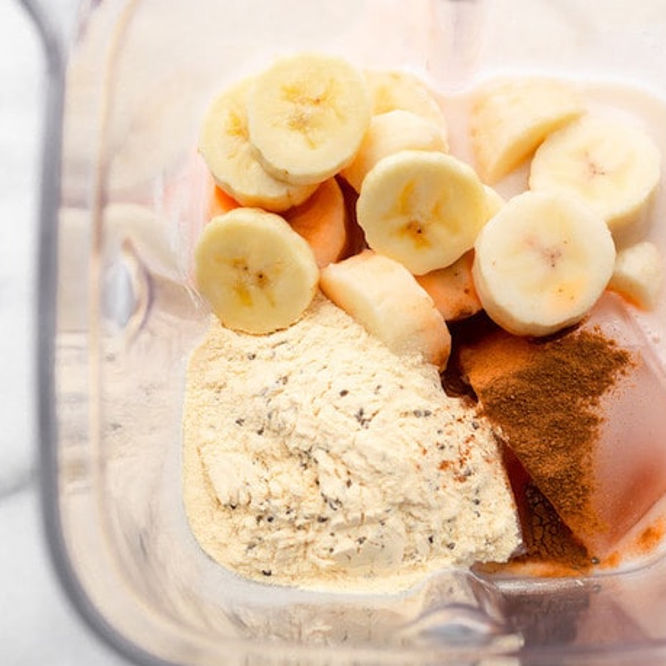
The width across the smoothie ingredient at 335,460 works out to 2.1 inches.
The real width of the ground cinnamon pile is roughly 1.3 inches.
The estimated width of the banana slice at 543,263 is 1.3 inches.
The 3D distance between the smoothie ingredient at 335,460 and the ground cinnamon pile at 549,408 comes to 1.9 inches.
